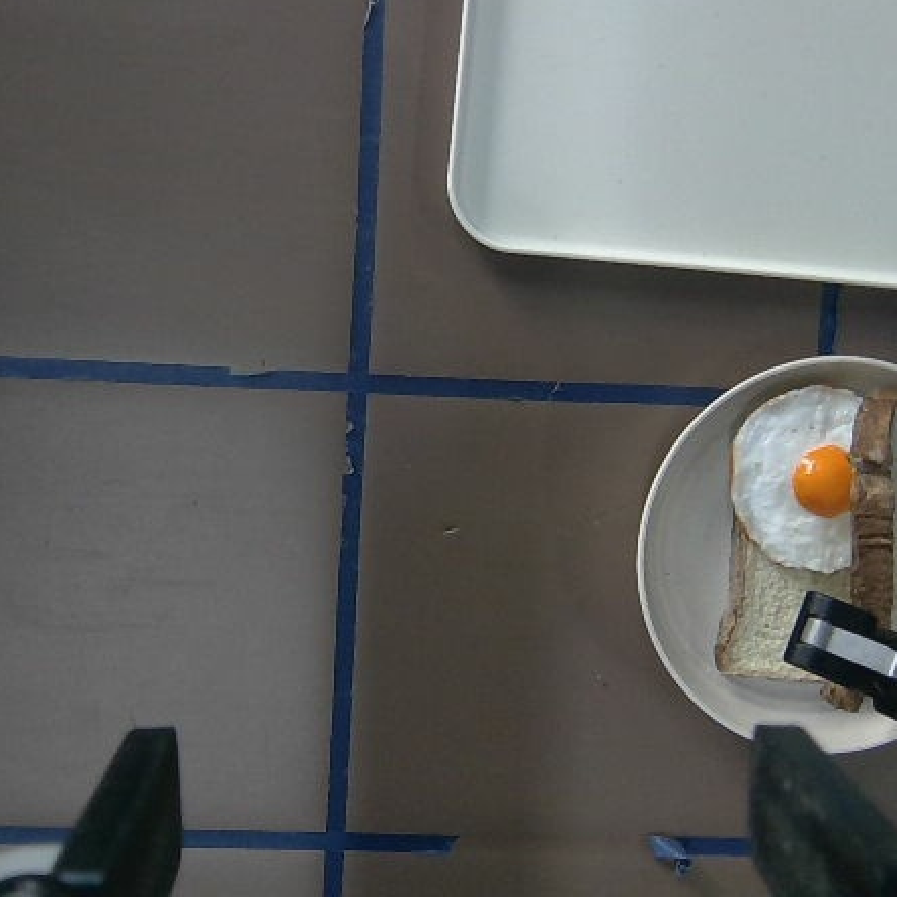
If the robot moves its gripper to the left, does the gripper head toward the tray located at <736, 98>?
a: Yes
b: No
b
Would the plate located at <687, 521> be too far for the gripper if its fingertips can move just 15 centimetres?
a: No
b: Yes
b
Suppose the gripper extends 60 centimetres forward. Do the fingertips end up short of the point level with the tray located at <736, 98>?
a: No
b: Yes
a
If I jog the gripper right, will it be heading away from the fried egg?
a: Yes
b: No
b
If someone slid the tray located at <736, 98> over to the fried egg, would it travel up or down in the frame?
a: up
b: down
b
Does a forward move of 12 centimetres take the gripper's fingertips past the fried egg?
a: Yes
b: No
b
